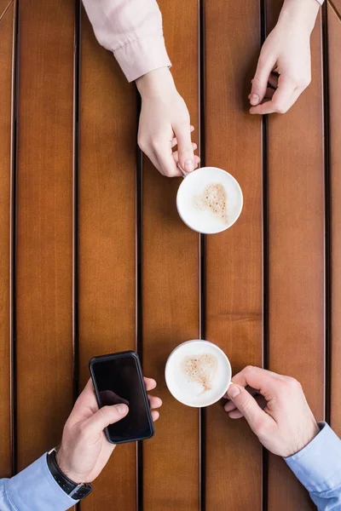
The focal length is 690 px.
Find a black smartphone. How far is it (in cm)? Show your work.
Position in the image: (123, 390)
Opposite edges: (110, 354), (137, 439)
Apparent size = √((137 − 110)² + (439 − 354)²) = 89 px
Physical size ≈ 13.8 cm
Depth = focal length × physical size / apparent size = 690 × 13.8 / 89 = 107.0 cm
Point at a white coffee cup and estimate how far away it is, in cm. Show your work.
Position in the image: (198, 373)
Opposite edges: (187, 341), (208, 405)
Apparent size = √((208 − 187)² + (405 − 341)²) = 67 px
Physical size ≈ 10.4 cm
Depth = focal length × physical size / apparent size = 690 × 10.4 / 67 = 107.1 cm
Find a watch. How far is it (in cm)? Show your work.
Position in the image: (66, 480)
Opposite edges: (47, 454), (83, 497)
Apparent size = √((83 − 47)² + (497 − 454)²) = 56 px
Physical size ≈ 8.7 cm
Depth = focal length × physical size / apparent size = 690 × 8.7 / 56 = 107.2 cm
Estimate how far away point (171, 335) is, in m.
1.10
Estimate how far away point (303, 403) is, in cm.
107.6
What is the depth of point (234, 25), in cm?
111.1
